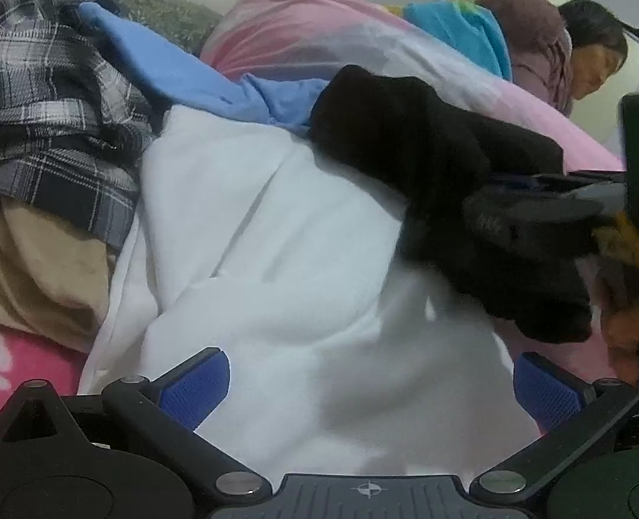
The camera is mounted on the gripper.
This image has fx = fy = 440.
What's the range from the camera to the white cloth at (261, 238)? Answer in a sentence.
The white cloth at (261, 238) sits 0.23 m from the camera.
Taking depth into account, what's the distance between the spot at (353, 171) and the white cloth at (261, 238)? Answer in a sentence.
Taking depth into account, the spot at (353, 171) and the white cloth at (261, 238) are 0.11 m apart.
Which is at a greater distance from the camera, the spot at (393, 184) or the spot at (102, 202)? Answer in a sentence.
When the spot at (393, 184) and the spot at (102, 202) are compared by camera distance, the farther is the spot at (393, 184).
Along the viewing direction, how far away is the spot at (199, 245)? Answer in a sentence.
The spot at (199, 245) appears at a camera distance of 0.21 m.
Estimate the distance from the camera to the spot at (622, 278). Answer in a sentence.
The distance from the camera to the spot at (622, 278) comes out to 0.19 m.
camera to the spot at (560, 96) distance pls
Answer in a sentence.
The camera sees the spot at (560, 96) at a depth of 0.74 m.
So how far away from us is the spot at (407, 183) in this picture? Answer in a sentence.
The camera is separated from the spot at (407, 183) by 0.31 m.
Tell me the distance from the viewpoint to the spot at (353, 171). Answer in a sentence.
In camera coordinates, the spot at (353, 171) has a depth of 0.31 m.
